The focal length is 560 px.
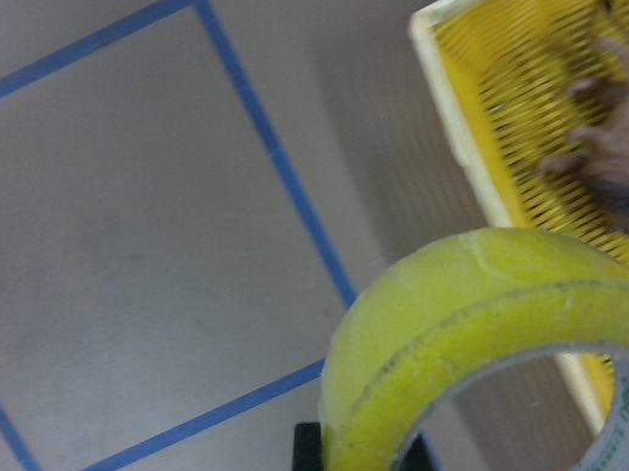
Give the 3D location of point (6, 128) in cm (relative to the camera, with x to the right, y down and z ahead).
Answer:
(-18.6, -6.4, 34.1)

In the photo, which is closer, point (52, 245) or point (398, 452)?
point (398, 452)

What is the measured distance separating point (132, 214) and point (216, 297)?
72mm

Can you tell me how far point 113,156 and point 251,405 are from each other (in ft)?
0.587

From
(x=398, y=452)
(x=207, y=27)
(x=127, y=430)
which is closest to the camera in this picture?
(x=398, y=452)

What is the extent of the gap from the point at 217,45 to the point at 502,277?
0.267 m

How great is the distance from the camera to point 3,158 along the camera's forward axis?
1.122 feet

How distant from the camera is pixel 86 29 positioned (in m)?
0.335

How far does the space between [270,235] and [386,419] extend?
0.236 m

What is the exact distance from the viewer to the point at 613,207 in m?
0.324

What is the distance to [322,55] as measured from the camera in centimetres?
33.9

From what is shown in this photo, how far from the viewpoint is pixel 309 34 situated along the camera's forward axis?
1.106 feet

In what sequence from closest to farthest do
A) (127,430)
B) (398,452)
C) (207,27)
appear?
(398,452)
(207,27)
(127,430)

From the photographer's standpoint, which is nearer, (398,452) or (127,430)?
(398,452)

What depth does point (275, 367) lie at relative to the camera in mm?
359

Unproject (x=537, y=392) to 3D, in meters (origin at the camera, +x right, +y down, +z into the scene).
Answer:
(0.146, 0.103, 0.363)

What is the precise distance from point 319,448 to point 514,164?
0.841 feet

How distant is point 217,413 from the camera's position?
1.188ft

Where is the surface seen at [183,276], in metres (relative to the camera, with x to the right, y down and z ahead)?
(-0.082, 0.026, 0.352)

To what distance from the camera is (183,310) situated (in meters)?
0.354

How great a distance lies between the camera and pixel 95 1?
1.094 feet

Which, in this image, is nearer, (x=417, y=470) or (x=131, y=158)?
(x=417, y=470)

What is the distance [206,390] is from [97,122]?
18.0cm
